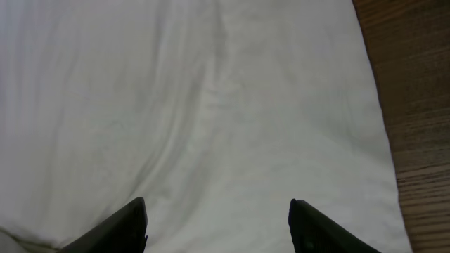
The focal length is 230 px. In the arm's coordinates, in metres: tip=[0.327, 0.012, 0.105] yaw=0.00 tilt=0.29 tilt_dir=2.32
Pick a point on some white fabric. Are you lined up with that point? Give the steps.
White fabric: pixel (193, 104)
Spot straight below the gripper: (249, 137)
Offset right in the picture ≈ -0.053 m
Offset up in the picture ≈ 0.028 m
Picture right, in the arm's axes = (cos(yaw), sin(yaw)) = (cos(0.00), sin(0.00)) = (1.000, 0.000)
Picture up, in the arm's axes = (-sin(yaw), cos(yaw)) = (0.000, 1.000)
Move = offset right × picture right + offset up × picture up = -0.053 × (1.000, 0.000) + 0.028 × (0.000, 1.000) = (-0.053, 0.028) m
Goal = tip + move = (0.327, 0.012) + (-0.053, 0.028) = (0.274, 0.040) m
Length of the move = √((-0.053)² + 0.028²) = 0.060 m
Lined up (within 0.02 m)? 0.060 ≥ 0.02, so no
